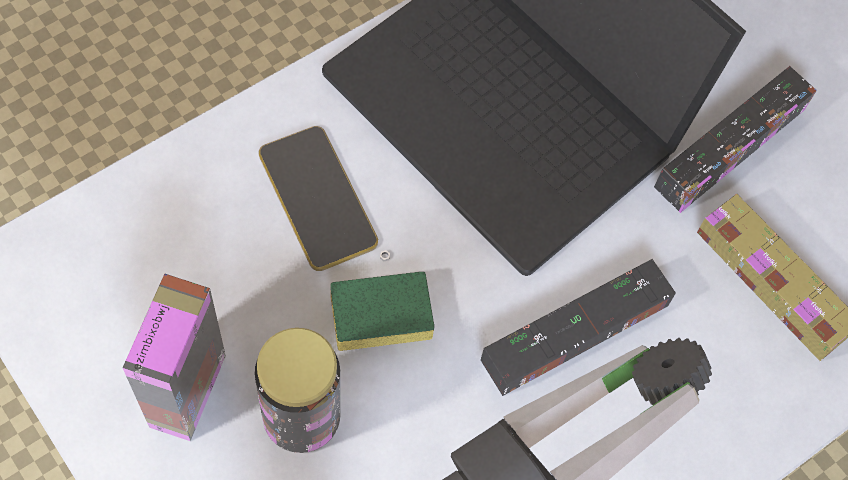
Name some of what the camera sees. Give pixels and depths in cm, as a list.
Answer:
- gear (671, 369): 98.1 cm
- sponge (381, 311): 130.9 cm

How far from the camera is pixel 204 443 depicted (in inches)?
50.30

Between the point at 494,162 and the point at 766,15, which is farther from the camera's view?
the point at 766,15

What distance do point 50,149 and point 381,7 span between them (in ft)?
1.913

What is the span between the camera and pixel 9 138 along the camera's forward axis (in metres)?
2.081

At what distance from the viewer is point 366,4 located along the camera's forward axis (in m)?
2.222

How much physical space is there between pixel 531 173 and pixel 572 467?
519 mm

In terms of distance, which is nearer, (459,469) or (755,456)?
(459,469)

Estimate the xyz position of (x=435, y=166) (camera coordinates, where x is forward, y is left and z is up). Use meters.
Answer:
(1.403, -0.012, 0.077)

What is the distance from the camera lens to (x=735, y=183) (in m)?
1.428

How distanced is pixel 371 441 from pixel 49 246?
15.10 inches

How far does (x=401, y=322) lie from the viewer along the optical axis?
51.40 inches

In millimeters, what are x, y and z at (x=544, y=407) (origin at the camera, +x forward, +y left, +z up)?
(1007, -91, -126)

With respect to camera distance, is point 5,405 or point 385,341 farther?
point 5,405

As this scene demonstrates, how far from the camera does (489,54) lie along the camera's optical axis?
146.3 centimetres

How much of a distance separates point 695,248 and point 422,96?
1.085 feet

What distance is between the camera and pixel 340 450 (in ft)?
4.207

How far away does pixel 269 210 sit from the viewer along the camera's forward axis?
1.384 metres
